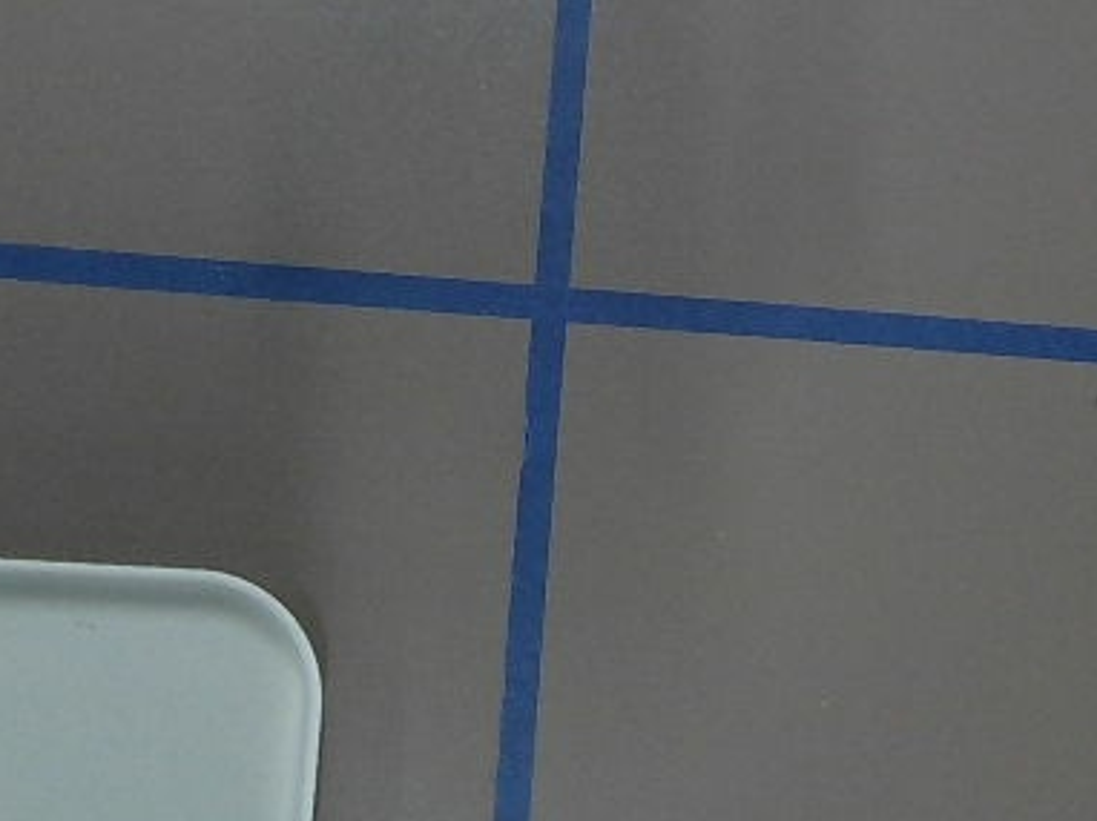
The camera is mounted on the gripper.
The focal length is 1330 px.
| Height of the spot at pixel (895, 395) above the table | 0 mm |
